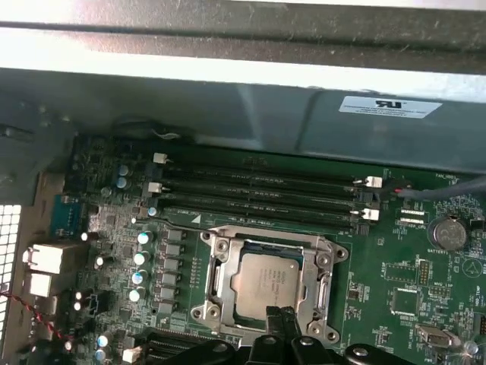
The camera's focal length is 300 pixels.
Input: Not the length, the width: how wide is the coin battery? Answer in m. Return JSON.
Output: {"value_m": 0.021}
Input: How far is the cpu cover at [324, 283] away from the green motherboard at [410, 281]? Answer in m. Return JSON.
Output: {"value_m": 0.057}
